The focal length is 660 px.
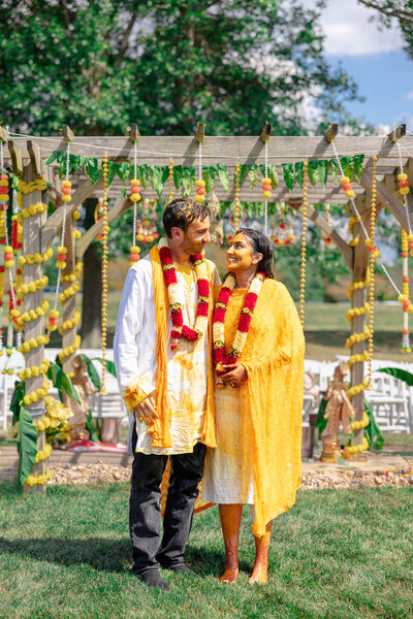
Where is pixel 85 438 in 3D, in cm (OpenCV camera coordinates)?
(-125, 134, 686)

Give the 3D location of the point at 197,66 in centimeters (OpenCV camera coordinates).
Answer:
(-15, -411, 1124)

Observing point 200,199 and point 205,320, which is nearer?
point 205,320

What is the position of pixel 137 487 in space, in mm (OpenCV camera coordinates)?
(-362, 939, 3504)

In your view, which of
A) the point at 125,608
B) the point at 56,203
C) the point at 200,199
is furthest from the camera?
the point at 56,203

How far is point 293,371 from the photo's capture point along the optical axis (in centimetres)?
361

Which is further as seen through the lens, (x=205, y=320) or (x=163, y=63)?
(x=163, y=63)

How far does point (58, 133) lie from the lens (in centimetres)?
1174

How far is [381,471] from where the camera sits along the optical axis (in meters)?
6.30

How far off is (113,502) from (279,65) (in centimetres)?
1018

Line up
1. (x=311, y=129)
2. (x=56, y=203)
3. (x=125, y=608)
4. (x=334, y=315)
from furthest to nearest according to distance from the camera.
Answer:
(x=334, y=315), (x=311, y=129), (x=56, y=203), (x=125, y=608)

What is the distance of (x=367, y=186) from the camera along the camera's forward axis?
19.0ft

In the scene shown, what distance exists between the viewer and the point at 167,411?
3453 millimetres

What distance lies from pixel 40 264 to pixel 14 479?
1.93 metres

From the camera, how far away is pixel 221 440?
3561 millimetres

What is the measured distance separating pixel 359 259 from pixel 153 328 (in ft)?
13.2

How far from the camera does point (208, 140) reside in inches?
213

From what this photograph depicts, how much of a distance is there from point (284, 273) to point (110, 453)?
994 inches

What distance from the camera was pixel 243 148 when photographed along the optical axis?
17.7 feet

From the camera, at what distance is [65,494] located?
5504 millimetres

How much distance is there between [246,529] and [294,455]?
3.80 ft

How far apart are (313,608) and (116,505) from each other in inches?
89.1
